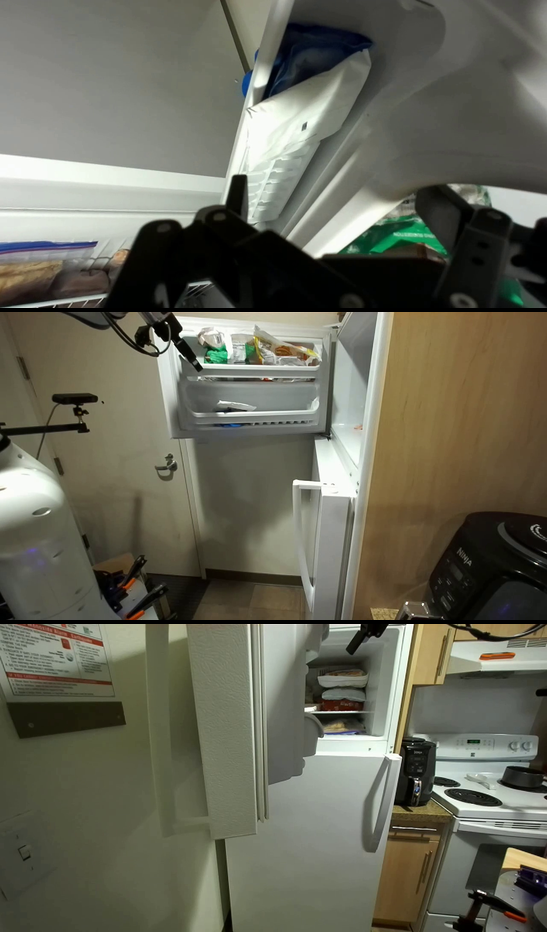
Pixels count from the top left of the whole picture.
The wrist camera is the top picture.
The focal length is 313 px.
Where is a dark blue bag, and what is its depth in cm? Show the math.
Pixel: (320, 56)
Edge pixels: (296, 23), (319, 73)
Size in the image = √((319 − 296)² + (73 − 23)²) = 55 px
True size ≈ 5.7 cm
Distance from the camera = focal length × true size ÷ size in the image = 313 × 5.7 ÷ 55 = 32.4 cm
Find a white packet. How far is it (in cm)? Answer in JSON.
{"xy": [307, 115], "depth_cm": 33.1}
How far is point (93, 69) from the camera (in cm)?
67.7
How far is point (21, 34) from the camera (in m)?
0.62
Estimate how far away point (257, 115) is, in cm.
28.4
